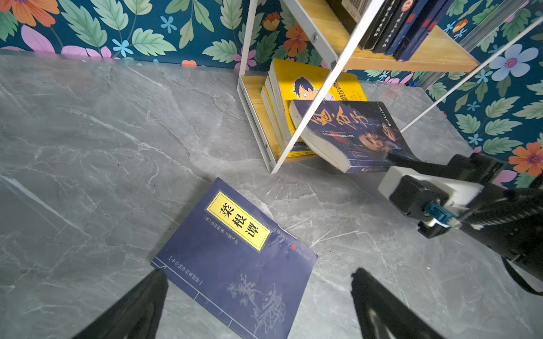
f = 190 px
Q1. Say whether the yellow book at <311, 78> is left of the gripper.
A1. No.

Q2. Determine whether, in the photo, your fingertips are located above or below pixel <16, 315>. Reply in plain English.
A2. The fingertips appear above pixel <16, 315> in the photo.

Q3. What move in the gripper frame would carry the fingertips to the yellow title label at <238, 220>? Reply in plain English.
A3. In the tool frame, the offset from the fingertips to the yellow title label at <238, 220> is 1.1 in to the left, 3.6 in down and 5.9 in forward.

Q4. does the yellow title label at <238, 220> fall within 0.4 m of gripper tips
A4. Yes.

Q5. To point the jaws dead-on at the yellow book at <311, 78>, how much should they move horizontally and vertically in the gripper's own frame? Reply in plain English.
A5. The sideways and vertical offset from the gripper's axis to the yellow book at <311, 78> is 3.9 in to the right and 2.9 in up.

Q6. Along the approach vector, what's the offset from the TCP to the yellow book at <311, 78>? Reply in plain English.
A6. The forward distance from the fingertips along the approach axis to the yellow book at <311, 78> is 12.9 in.

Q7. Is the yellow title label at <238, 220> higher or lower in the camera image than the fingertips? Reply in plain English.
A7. The yellow title label at <238, 220> is higher in the camera image.

